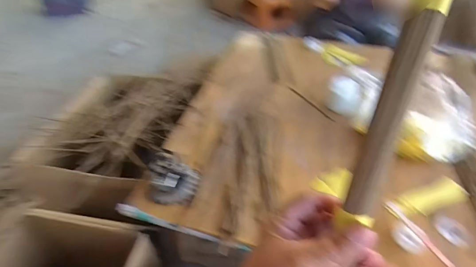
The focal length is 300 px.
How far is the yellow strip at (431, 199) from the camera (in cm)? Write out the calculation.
Opposite edges: (400, 210), (460, 185)
True size ~ 11.5 cm
Apparent size = sqrt((460 - 400)**2 + (210 - 185)**2) = 65 px
Distance from the camera = focal length * true size / apparent size = 300 * 11.5 / 65 = 53.1 cm
